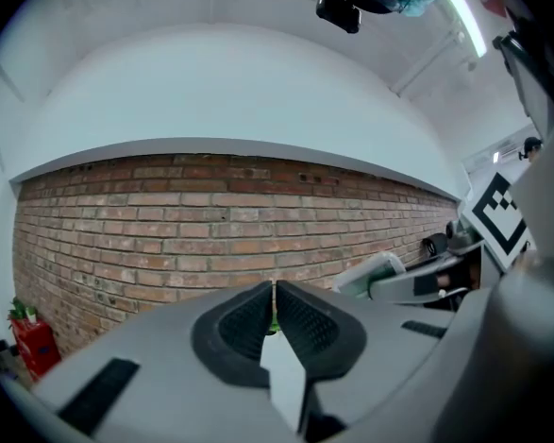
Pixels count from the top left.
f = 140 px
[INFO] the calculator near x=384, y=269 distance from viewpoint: 14.6 centimetres
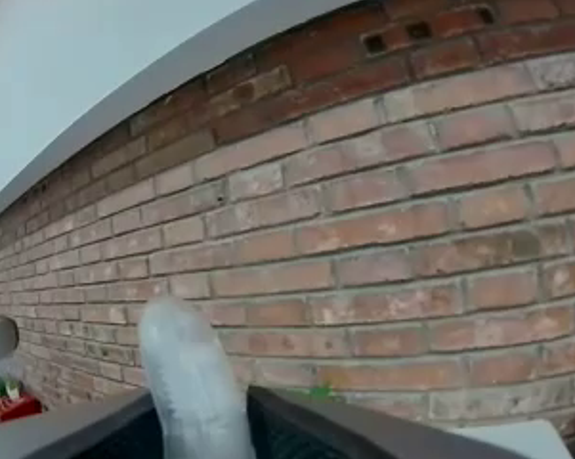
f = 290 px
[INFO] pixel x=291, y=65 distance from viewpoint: 48.4 centimetres
